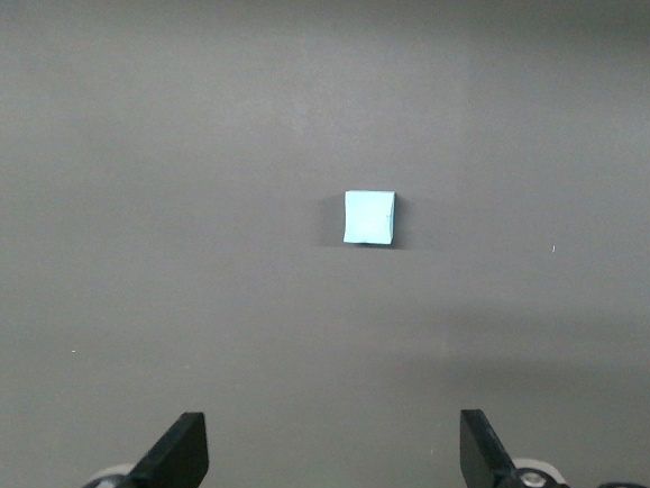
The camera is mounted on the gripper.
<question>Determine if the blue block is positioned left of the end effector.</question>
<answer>Nope</answer>
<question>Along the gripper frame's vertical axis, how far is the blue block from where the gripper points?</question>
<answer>Up 11.1 cm</answer>
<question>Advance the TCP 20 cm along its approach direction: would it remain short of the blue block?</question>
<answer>Yep</answer>
